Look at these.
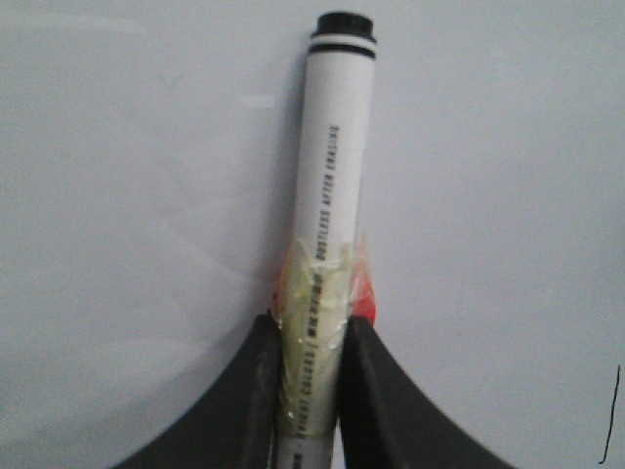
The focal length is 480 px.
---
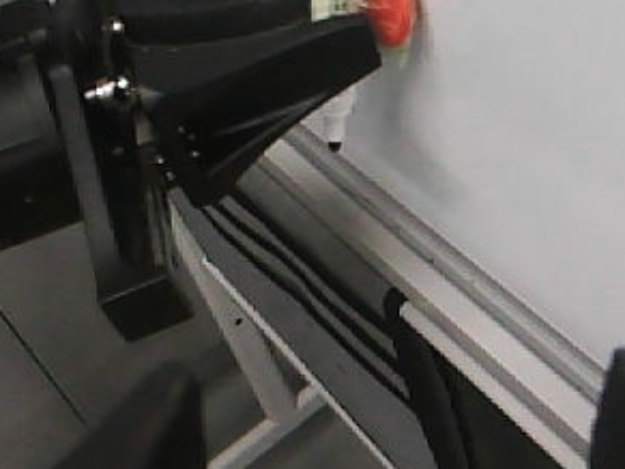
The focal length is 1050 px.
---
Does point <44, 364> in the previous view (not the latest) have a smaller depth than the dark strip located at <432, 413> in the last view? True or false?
True.
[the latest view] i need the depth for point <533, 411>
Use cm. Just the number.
45.2
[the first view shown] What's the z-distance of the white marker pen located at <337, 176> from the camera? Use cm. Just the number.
9.9
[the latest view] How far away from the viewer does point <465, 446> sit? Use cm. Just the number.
66.5
